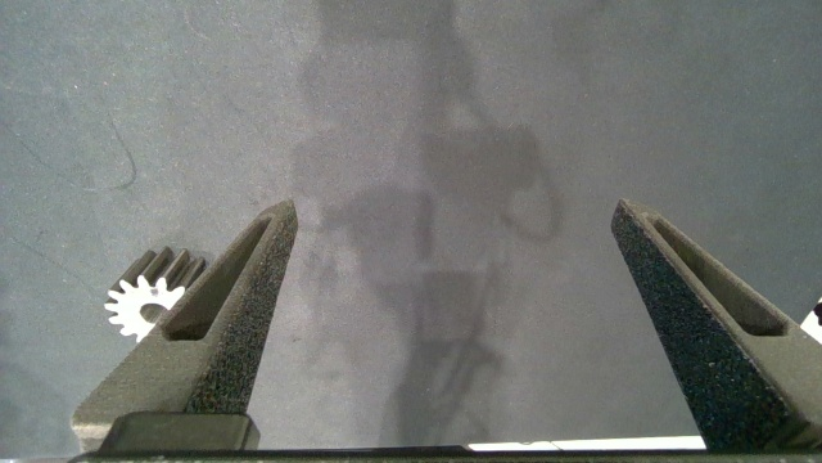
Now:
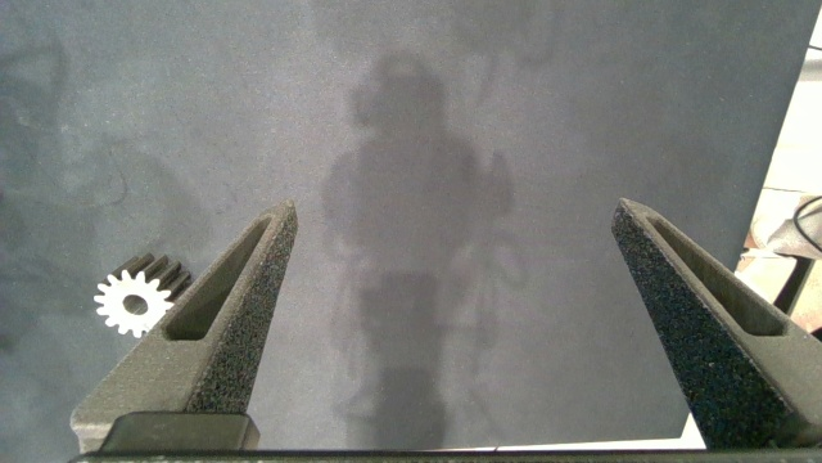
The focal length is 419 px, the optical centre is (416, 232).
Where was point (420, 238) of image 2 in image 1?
[492, 237]
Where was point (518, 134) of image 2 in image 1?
[628, 119]
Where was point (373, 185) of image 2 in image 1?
[443, 175]
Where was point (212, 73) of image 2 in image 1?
[246, 24]
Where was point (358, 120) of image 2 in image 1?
[434, 94]
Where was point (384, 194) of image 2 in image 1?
[456, 186]
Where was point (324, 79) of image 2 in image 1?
[395, 37]
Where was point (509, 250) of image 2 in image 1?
[591, 252]
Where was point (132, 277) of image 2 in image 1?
[151, 283]
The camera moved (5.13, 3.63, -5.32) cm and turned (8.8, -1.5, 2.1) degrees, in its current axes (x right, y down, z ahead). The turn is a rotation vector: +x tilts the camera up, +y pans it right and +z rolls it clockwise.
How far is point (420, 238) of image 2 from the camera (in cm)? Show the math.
Match in image 1: (492, 237)
Lens distortion: small
Corrected for the turn = (492, 237) rotated by (-8.8, 1.5, -2.1) degrees = (506, 299)
Parallax in x = 506 - 420 = 86 px
Pixels from centre = 506 - 416 = 90 px
Depth = (focal length * move right - pixels from centre * move ahead) / parallax = (419 * 5.13 - 90 * (-5.32)) / 86 = (2149.47 - (-478.8)) / 86 = 2628.27 / 86 = 30.6 cm
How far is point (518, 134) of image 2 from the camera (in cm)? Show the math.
Match in image 1: (628, 119)
Lens distortion: small
Corrected for the turn = (628, 119) rotated by (-8.8, 1.5, -2.1) degrees = (632, 177)
Parallax in x = 632 - 518 = 114 px
Pixels from centre = 632 - 416 = 216 px
Depth = (focal length * move right - pixels from centre * move ahead) / parallax = (419 * 5.13 - 216 * (-5.32)) / 114 = (2149.47 - (-1149.12)) / 114 = 3298.59 / 114 = 28.9 cm
